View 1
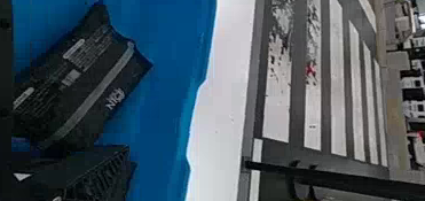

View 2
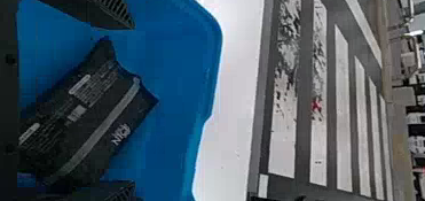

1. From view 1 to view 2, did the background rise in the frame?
no
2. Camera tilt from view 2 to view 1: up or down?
down
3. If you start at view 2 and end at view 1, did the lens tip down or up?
down
